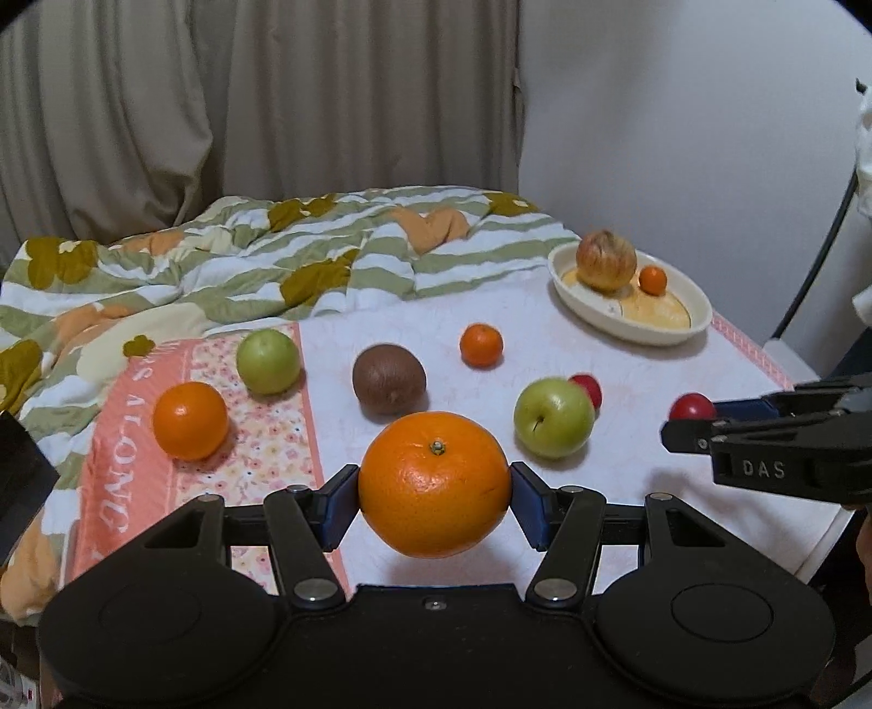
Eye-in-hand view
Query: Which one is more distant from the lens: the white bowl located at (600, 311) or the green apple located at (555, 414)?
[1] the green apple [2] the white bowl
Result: [2]
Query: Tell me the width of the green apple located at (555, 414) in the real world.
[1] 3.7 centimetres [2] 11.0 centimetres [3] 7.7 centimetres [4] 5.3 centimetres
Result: [4]
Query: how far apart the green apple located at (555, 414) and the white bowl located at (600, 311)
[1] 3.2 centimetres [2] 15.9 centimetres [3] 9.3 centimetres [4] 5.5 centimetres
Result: [2]
